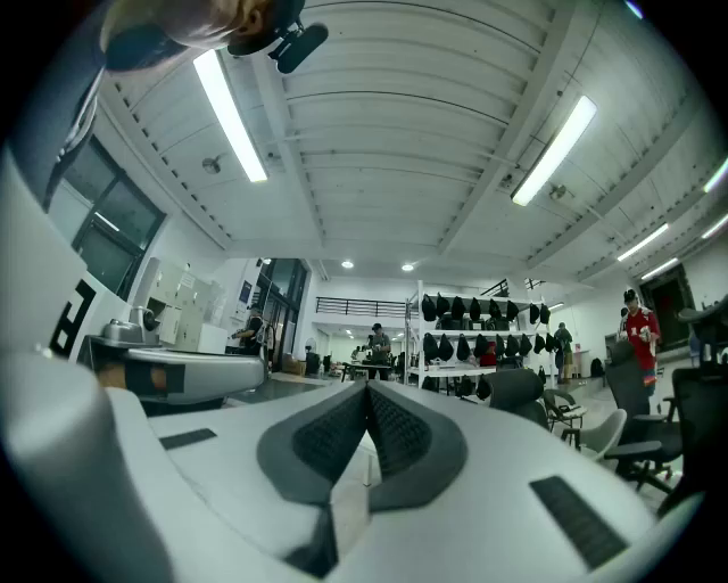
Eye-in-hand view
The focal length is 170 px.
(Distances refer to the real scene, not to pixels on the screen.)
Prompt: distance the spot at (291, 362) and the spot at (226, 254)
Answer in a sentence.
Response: The spot at (226, 254) lies at a distance from the spot at (291, 362) of about 14.3 feet.

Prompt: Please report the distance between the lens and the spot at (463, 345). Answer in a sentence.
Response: The depth at the spot at (463, 345) is 5.2 feet.

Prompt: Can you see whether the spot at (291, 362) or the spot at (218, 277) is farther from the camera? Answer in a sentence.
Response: As for the spot at (291, 362) and the spot at (218, 277), the farther away is the spot at (291, 362).

